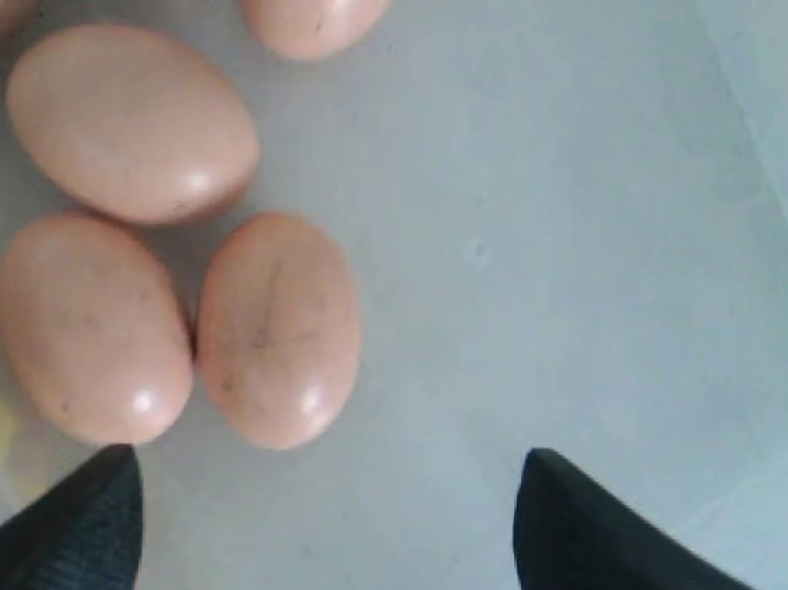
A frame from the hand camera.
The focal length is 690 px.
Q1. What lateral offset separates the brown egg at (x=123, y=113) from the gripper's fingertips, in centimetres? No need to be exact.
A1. left: 4 cm

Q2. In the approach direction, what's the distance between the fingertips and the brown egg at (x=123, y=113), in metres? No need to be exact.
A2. around 0.05 m

